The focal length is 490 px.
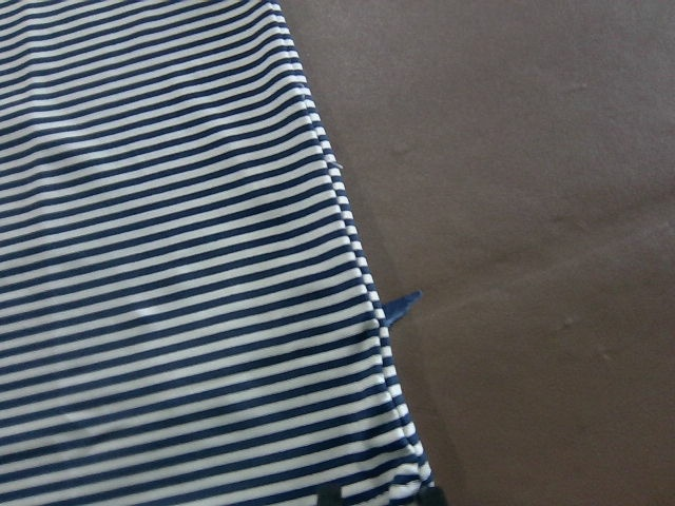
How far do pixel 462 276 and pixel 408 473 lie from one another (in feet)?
0.224

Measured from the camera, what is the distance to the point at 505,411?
0.161 m

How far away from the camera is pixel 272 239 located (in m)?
0.183

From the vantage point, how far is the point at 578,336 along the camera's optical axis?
0.541ft

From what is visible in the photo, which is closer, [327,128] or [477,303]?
[477,303]

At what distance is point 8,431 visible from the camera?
0.174 meters

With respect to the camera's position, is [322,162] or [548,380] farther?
[322,162]

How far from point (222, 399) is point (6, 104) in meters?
0.161

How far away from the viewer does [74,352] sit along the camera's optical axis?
18.0cm

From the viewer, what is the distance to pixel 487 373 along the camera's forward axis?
0.165m

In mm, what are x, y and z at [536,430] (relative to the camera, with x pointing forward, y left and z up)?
(158, -64, -58)

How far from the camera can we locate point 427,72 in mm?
198

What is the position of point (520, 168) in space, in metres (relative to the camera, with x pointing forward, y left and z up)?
(0.183, -0.068, 0.031)

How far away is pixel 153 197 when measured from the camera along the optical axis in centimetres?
19.3

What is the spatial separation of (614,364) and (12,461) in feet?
0.689

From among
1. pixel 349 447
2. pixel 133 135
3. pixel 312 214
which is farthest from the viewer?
pixel 133 135

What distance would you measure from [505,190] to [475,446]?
9.1 centimetres

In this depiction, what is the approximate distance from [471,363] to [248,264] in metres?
0.087

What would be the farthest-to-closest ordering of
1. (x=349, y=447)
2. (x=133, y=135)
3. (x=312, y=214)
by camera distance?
(x=133, y=135) → (x=312, y=214) → (x=349, y=447)

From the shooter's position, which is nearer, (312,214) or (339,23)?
(312,214)

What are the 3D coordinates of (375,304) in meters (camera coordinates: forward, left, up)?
(0.167, -0.013, -0.018)

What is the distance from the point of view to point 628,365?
0.527 ft
